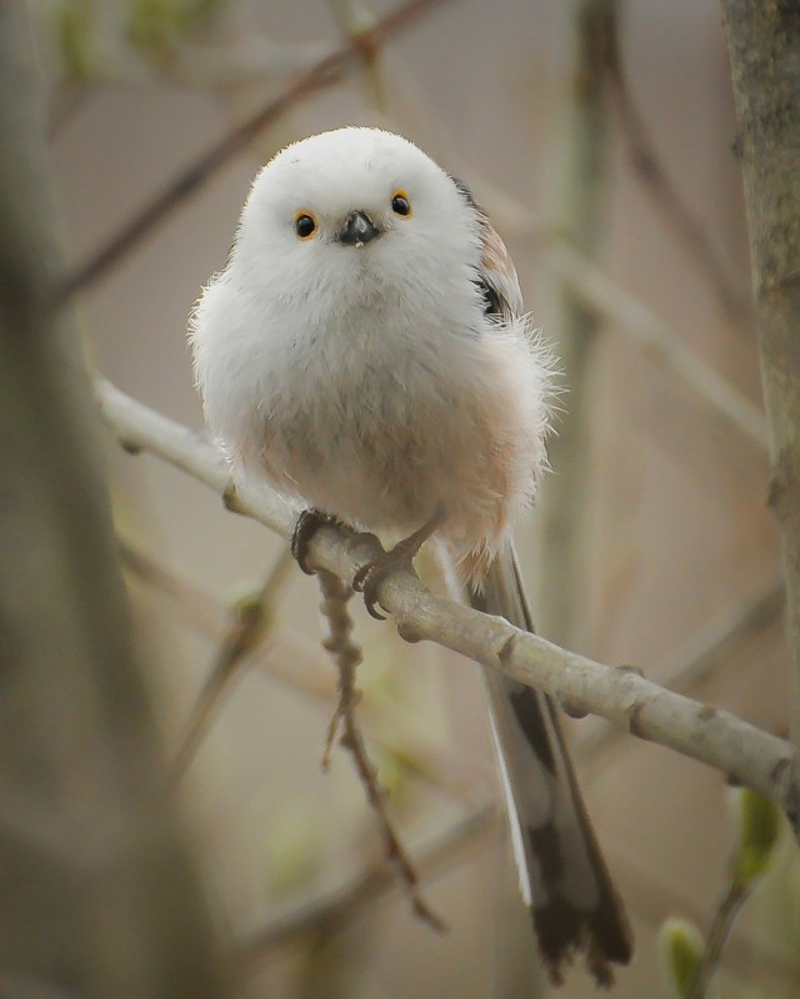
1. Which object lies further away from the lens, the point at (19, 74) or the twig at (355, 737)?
the twig at (355, 737)
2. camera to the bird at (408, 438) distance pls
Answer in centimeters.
Its depth is about 25.3 centimeters.
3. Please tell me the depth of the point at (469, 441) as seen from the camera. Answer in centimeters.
That's 25.6 centimeters.
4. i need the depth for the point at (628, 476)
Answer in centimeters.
It's roughly 32.5 centimeters from the lens.
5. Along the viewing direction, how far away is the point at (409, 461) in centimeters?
Close to 25.8 centimeters.
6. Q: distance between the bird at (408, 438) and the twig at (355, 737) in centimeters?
About 4.6 centimeters apart.
